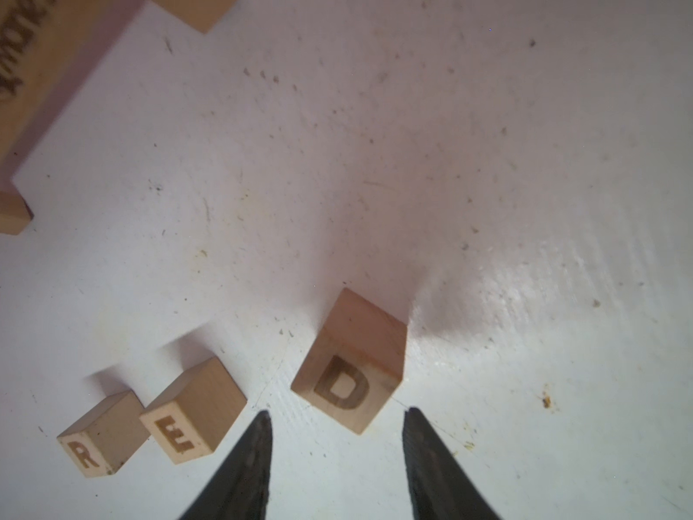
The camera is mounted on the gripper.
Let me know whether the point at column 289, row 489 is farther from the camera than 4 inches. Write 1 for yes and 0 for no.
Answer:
1
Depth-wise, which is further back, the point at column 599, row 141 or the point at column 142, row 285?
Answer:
the point at column 142, row 285
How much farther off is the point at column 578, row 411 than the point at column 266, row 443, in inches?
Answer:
about 1.0 inches
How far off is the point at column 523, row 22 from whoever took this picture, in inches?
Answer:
about 3.1 inches
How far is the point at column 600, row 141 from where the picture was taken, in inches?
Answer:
about 3.3 inches
